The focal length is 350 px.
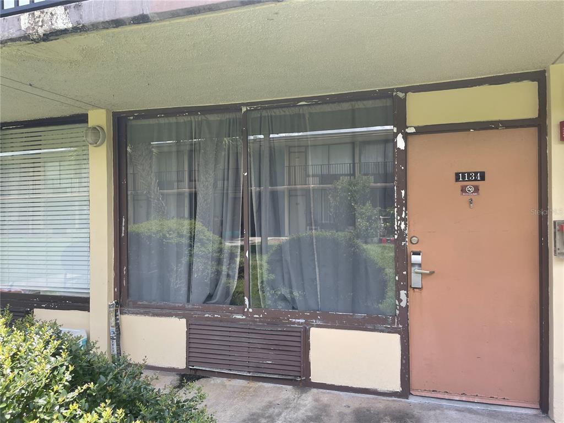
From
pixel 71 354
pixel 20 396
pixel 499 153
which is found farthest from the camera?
pixel 499 153

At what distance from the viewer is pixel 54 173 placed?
3633mm

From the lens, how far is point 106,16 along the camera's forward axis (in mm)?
1772

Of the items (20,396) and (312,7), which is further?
(312,7)

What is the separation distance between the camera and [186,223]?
10.7 feet

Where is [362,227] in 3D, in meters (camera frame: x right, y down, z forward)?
(0.65, 0.13, 2.84)

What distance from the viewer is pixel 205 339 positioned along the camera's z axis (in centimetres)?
306

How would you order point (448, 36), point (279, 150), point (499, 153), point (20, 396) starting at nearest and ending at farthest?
point (20, 396) → point (448, 36) → point (499, 153) → point (279, 150)

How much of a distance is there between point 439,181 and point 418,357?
4.42 feet

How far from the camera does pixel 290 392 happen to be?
2.79m

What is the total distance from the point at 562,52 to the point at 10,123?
16.1 ft

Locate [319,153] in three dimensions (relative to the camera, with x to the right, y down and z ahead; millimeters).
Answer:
(315, -492, 2955)

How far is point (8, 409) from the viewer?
3.55 ft

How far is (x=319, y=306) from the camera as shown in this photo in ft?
9.52

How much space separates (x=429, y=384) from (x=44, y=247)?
388cm

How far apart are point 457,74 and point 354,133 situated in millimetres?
826

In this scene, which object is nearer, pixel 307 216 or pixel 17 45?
pixel 17 45

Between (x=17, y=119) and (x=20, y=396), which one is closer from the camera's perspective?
(x=20, y=396)

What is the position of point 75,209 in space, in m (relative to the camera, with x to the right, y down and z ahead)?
(-2.11, -0.03, 3.56)

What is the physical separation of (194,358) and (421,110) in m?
2.80

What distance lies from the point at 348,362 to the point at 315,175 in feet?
5.00

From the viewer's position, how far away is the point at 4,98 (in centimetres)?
299

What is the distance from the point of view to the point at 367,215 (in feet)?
9.28
